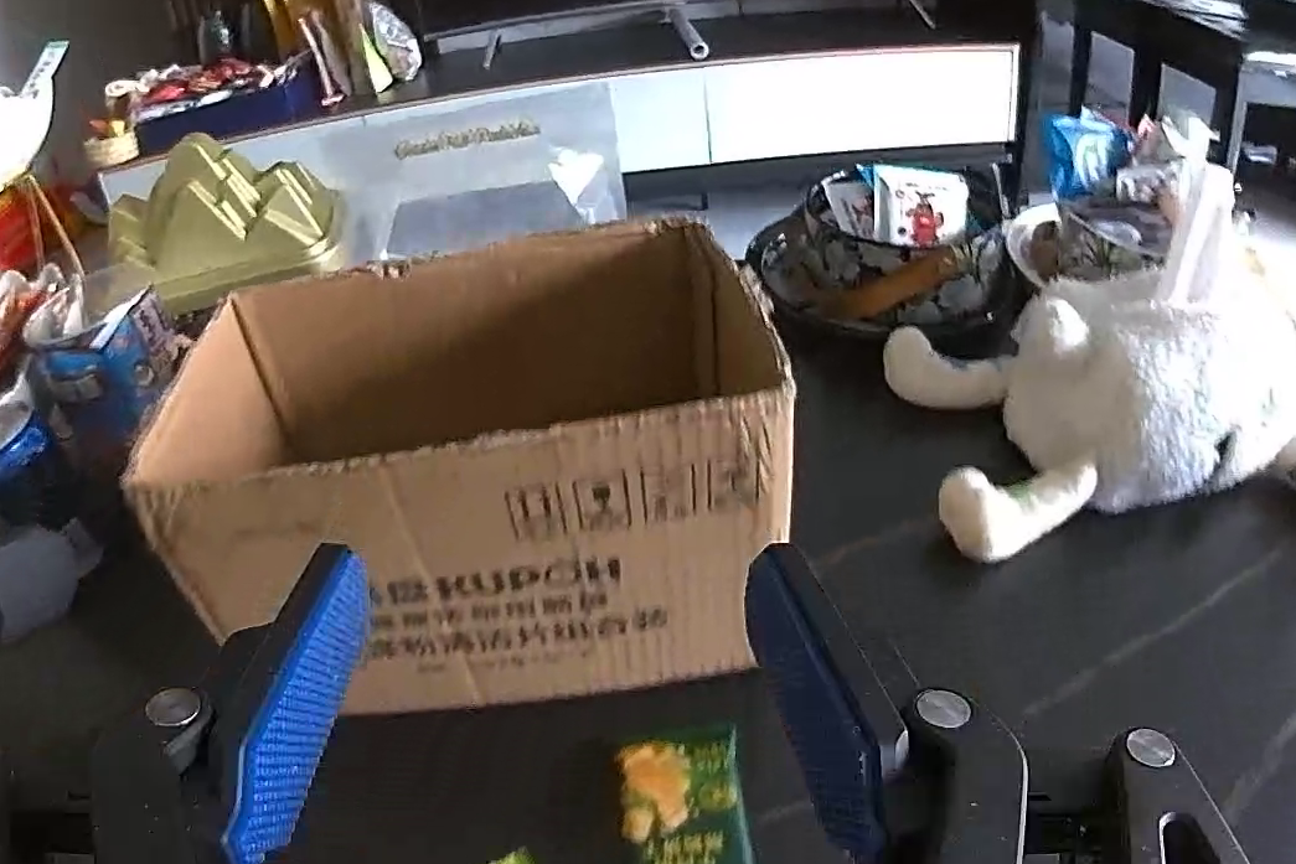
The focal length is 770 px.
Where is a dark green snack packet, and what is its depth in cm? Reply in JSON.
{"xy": [686, 831], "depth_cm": 24.2}
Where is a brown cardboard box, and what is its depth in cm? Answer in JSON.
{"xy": [548, 434], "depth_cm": 22.6}
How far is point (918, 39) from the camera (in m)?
1.290
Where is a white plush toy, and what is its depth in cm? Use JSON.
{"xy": [1127, 394], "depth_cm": 29.8}
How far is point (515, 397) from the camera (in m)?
0.391
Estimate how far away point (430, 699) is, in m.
0.304
